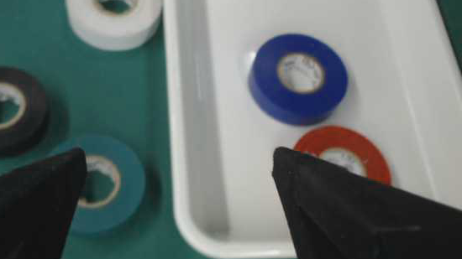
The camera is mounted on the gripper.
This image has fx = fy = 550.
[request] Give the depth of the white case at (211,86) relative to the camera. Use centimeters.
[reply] 42.6 centimeters
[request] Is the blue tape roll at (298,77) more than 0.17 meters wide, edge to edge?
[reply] No
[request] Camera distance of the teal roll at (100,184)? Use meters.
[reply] 0.379 meters
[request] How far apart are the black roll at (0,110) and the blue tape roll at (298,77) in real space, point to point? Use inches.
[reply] 8.9 inches
